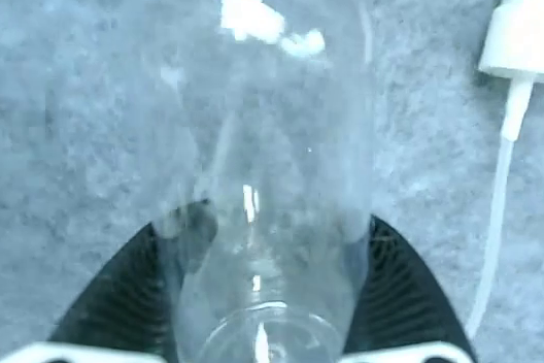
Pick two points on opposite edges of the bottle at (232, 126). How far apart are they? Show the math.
Real size ≈ 7.4 cm
Opposite edges: (141, 129), (372, 123)
Apparent size = √((372 − 141)² + (129 − 123)²) = 231 px
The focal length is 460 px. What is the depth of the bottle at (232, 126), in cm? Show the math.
Depth = focal length × real size ÷ apparent size = 460 × 7.4 ÷ 231 = 14.7 cm
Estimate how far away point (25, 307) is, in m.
0.186
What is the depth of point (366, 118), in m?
0.147
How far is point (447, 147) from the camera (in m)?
0.156
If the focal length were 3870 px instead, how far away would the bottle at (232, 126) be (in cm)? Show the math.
Depth = focal length × real size ÷ apparent size = 3870 × 7.4 ÷ 231 = 124.0 cm
